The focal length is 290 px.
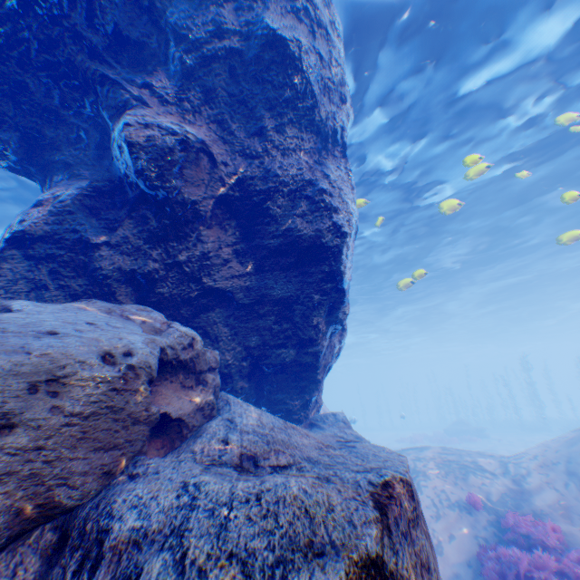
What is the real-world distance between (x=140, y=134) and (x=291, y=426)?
15.7ft

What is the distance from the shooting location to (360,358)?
59.2 metres

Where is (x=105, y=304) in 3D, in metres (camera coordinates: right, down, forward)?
(-2.54, 0.19, 4.00)

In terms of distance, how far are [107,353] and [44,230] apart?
9.15 ft

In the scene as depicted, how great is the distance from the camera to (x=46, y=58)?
13.8 ft

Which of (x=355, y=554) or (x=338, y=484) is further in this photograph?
(x=338, y=484)

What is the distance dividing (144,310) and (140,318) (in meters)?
0.29

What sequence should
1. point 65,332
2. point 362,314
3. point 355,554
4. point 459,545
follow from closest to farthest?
point 355,554 → point 65,332 → point 459,545 → point 362,314

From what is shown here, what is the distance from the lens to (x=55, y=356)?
2.46m

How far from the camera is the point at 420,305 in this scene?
1160 inches

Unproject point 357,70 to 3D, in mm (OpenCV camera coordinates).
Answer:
(1939, -6311, 8328)

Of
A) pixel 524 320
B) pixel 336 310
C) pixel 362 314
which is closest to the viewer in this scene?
pixel 336 310

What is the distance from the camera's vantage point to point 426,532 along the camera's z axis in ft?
9.44

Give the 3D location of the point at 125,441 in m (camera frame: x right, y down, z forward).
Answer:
(-1.55, 1.43, 2.74)

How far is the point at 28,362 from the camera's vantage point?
2281 mm

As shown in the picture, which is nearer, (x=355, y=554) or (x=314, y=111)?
(x=355, y=554)

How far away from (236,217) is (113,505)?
169 inches

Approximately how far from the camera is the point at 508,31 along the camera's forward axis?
25.3 feet

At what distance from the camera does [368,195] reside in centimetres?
1333

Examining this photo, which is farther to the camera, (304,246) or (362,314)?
(362,314)

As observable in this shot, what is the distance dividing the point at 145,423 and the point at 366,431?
161ft

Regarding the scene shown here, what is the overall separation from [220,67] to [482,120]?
384 inches

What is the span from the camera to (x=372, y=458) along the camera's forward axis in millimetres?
3594
